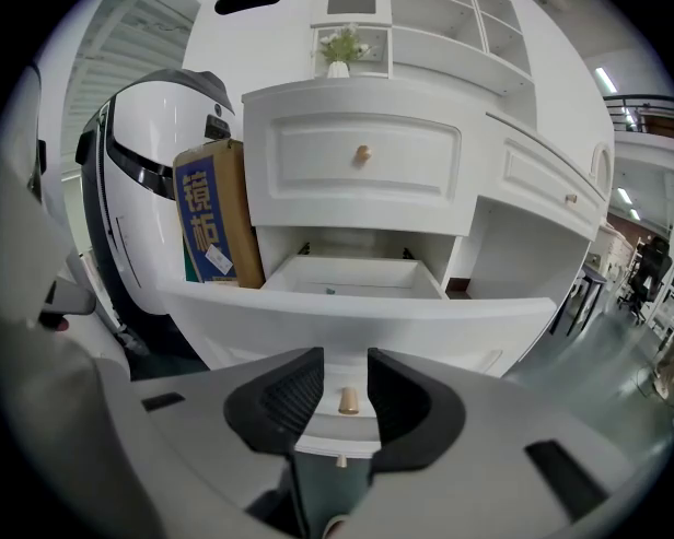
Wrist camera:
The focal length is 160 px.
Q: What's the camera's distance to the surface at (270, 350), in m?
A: 0.120m
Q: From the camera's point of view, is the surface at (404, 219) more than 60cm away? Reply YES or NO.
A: NO
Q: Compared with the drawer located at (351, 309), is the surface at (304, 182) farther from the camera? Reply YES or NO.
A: YES
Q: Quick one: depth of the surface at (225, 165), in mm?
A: 217mm
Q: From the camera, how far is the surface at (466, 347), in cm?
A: 9.8cm
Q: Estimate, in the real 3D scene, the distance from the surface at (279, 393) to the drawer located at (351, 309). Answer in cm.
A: 6.0cm
